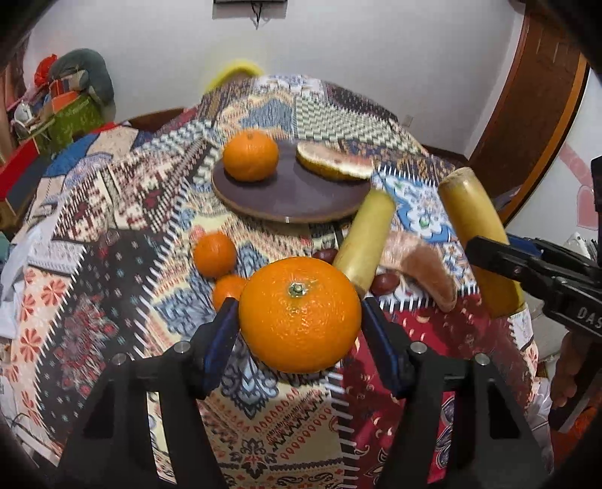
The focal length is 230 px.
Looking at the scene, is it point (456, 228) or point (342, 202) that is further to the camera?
point (342, 202)

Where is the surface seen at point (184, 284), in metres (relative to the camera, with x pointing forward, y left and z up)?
(0.168, 0.094, -0.034)

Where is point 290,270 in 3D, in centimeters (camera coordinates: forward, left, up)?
(11.2, 0.5, -1.3)

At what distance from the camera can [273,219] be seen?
20.6cm

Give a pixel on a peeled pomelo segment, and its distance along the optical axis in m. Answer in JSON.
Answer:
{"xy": [421, 265], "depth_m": 0.198}

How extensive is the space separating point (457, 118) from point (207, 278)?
2.260 m

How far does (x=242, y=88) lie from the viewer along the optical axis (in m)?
0.499

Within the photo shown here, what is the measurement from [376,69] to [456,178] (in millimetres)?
1565

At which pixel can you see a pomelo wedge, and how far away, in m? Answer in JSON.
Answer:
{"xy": [333, 165], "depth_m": 0.276}

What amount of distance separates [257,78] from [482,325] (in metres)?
0.721

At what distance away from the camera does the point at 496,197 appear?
51.71 inches

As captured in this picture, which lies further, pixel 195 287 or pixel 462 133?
pixel 462 133

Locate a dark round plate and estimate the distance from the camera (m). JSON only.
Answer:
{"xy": [289, 193], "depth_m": 0.264}

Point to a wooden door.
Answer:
[527, 112]

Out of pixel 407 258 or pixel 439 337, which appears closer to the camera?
pixel 439 337

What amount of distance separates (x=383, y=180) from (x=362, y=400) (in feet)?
0.886

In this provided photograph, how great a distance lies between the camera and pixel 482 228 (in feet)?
0.379

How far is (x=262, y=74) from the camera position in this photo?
111.8cm

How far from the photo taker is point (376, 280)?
190 mm

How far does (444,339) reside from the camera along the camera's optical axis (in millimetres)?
159

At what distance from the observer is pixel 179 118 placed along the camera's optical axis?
48.1cm
